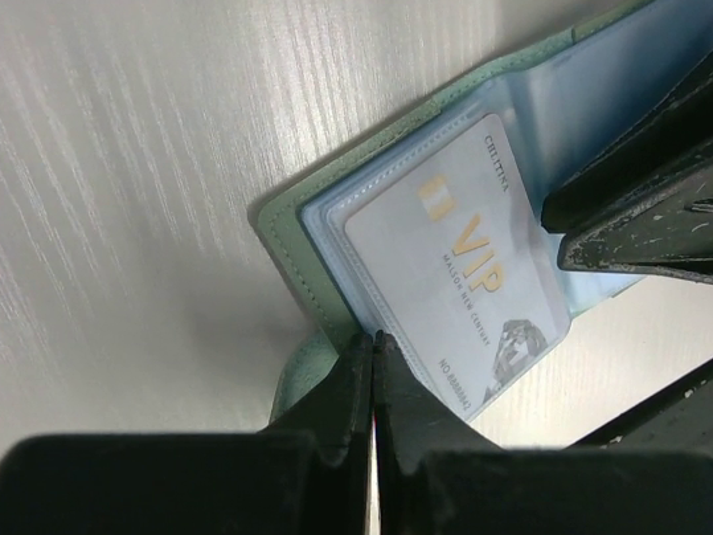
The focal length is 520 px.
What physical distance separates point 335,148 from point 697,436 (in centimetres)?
27.8

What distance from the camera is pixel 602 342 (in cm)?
21.4

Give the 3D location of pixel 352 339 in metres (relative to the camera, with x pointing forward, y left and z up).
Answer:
(0.139, 0.001, -0.019)

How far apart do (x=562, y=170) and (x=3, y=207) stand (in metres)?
0.146

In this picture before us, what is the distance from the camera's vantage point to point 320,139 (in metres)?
0.129

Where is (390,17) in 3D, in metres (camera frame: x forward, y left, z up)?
(0.127, -0.009, 0.061)

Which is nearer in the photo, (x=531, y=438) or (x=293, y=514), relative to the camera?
(x=293, y=514)

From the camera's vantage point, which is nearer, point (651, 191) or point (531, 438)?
point (651, 191)

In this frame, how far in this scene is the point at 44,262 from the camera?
0.359 feet

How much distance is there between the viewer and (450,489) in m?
0.031

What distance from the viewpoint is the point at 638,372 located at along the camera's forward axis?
235 millimetres

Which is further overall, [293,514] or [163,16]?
[163,16]

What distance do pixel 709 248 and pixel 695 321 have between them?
13.1 cm

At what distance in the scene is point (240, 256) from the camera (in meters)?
0.129

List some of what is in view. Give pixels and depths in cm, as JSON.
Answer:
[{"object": "silvery VIP card", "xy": [463, 293], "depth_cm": 15.5}]

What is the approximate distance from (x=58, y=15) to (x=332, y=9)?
0.184ft

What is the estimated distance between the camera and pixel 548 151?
0.154 meters

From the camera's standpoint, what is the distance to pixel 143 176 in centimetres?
11.3
